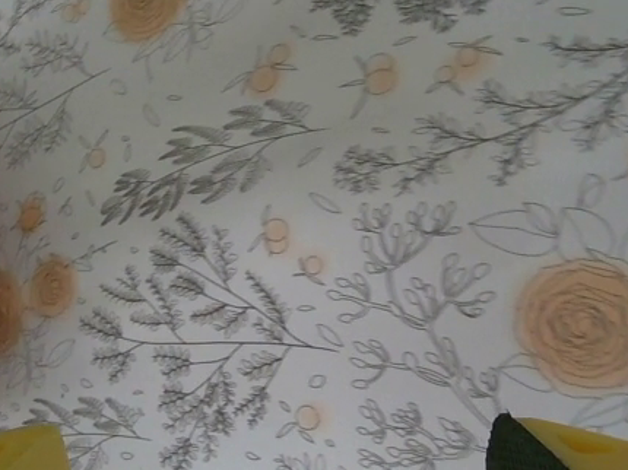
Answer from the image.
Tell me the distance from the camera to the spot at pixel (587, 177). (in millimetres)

That's 177 mm.

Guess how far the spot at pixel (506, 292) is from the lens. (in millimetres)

Maybe 184 mm.

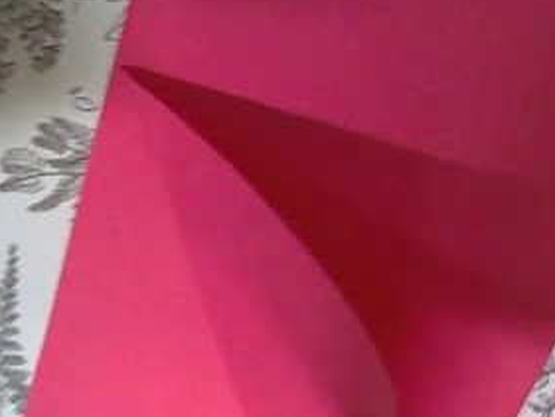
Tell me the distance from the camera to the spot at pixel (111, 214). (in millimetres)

That's 159 mm.

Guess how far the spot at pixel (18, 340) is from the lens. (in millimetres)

Maybe 180 mm.

